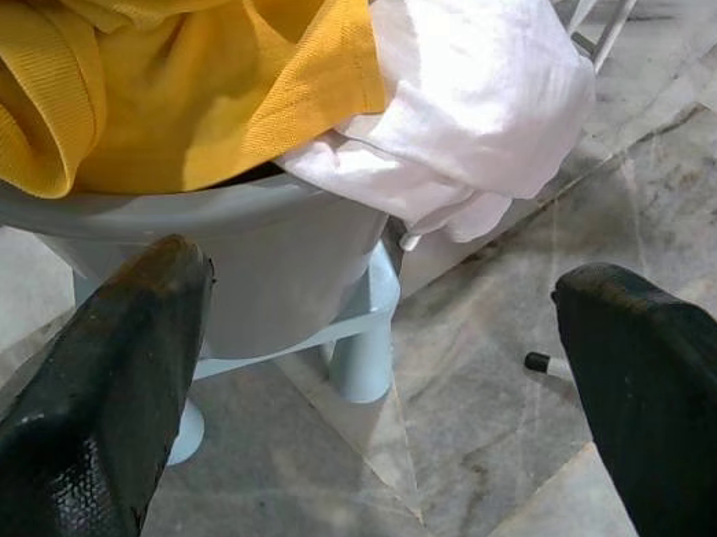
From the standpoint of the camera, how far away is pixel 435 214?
0.238 m

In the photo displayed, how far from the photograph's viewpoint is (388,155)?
210mm

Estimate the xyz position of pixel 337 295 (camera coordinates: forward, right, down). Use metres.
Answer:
(0.433, -0.016, 0.021)

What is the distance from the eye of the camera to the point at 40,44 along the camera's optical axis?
0.570 feet

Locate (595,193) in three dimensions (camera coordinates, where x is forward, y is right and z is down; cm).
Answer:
(97.0, 40.9, -12.9)

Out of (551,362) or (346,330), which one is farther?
(551,362)

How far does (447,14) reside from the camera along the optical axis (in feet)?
0.789

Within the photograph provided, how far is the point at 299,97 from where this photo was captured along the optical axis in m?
0.199

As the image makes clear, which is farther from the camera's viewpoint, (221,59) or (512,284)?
(512,284)

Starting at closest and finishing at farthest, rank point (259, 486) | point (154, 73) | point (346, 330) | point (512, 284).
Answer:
point (154, 73) < point (346, 330) < point (259, 486) < point (512, 284)

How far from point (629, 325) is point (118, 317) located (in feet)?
0.228

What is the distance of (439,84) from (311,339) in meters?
0.332

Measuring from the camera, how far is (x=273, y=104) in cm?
19.8

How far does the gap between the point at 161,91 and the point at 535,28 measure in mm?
165

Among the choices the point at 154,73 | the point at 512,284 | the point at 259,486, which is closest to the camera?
the point at 154,73

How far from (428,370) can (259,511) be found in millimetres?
296

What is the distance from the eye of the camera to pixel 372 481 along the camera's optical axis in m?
0.741

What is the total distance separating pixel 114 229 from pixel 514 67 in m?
0.174

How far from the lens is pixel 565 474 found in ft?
2.516

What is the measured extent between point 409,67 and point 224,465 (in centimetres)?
64.0

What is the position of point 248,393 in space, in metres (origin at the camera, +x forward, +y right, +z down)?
(0.772, -0.153, 0.174)

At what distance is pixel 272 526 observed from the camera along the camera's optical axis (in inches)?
27.77

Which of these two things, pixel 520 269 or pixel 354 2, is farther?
pixel 520 269
